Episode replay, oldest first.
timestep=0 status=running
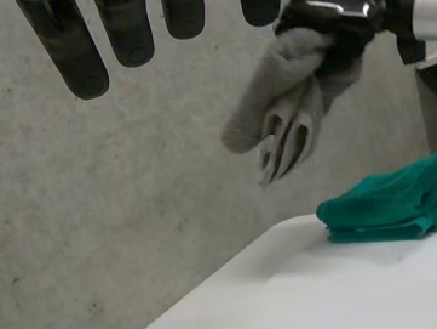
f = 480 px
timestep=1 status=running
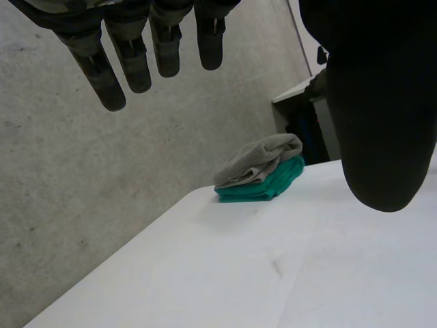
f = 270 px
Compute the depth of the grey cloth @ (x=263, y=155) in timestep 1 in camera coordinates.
Estimated at 60.0 cm.
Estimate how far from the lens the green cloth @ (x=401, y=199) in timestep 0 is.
Somewhere near 60.4 cm.
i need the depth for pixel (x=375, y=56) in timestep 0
Roughly 148.3 cm.
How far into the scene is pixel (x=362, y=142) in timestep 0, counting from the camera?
Roughly 132.4 cm from the viewpoint.
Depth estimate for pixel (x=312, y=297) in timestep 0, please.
About 58.4 cm from the camera.
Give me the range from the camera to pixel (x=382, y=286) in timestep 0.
52.5 cm.
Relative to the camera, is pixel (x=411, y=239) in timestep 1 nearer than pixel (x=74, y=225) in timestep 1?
Yes
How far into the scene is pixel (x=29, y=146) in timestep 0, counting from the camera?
Looks like 71.0 cm.
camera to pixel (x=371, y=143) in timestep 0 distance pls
I'd say 135.5 cm.
